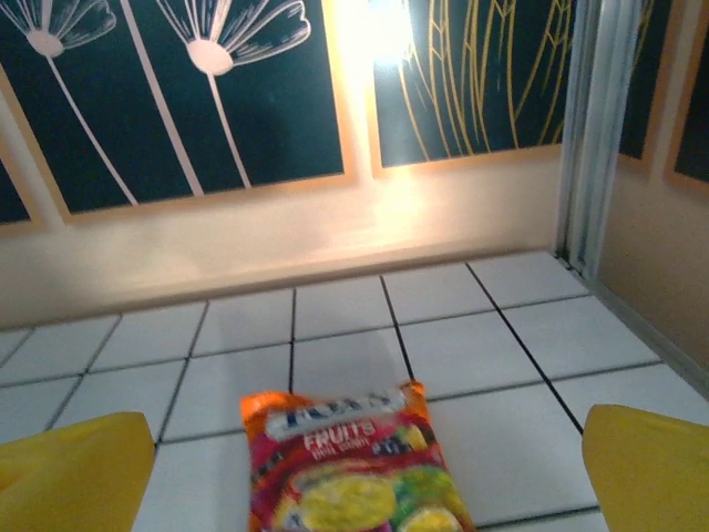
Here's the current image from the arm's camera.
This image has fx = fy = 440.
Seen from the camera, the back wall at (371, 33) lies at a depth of 17 inches.
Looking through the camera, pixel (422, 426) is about 11 inches away.
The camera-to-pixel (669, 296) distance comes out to 16 inches.
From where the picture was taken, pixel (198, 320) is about 18 inches away.
